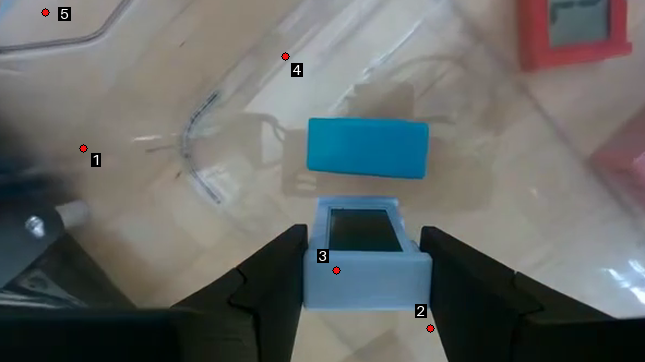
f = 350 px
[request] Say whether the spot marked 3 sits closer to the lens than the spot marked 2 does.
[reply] Yes.
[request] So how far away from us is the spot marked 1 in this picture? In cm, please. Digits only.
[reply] 19
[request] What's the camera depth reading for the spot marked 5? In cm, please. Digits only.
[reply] 18
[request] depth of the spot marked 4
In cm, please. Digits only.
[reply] 16
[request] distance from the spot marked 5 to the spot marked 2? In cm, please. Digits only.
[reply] 25
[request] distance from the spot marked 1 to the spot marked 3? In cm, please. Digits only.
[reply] 17
